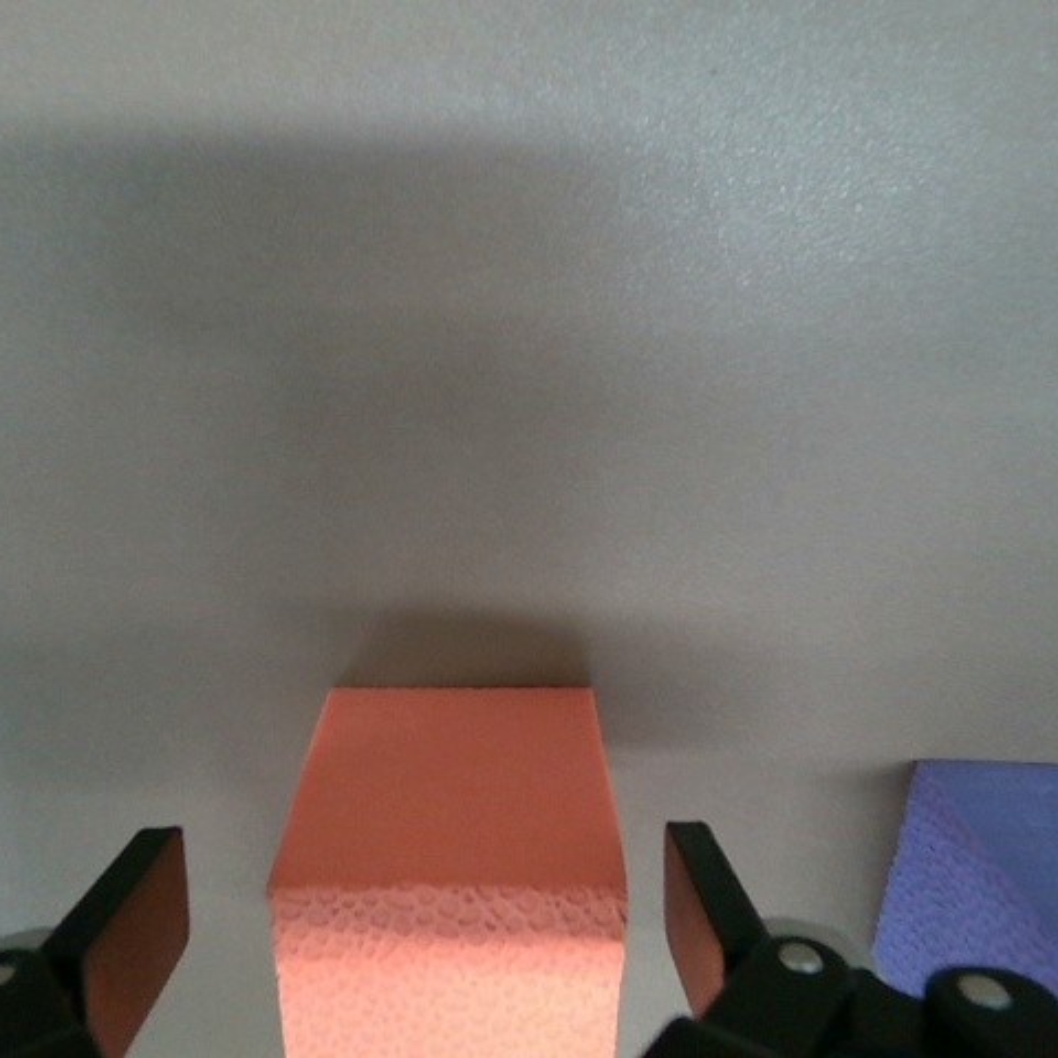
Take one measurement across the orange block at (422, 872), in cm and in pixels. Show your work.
Real size ≈ 5.8 cm
Edge pixels: (272, 872), (622, 872)
Apparent size = 622 - 272 = 350 px
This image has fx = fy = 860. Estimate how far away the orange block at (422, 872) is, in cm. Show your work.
Distance from the camera = focal length * real size / apparent size = 860 * 5.8 / 350 = 14.3 cm
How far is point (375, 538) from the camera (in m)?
0.181
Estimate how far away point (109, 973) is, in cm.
12.0
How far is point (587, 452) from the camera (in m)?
0.172
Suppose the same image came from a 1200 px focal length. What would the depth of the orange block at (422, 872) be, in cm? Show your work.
Distance from the camera = focal length * real size / apparent size = 1200 * 5.8 / 350 = 19.9 cm
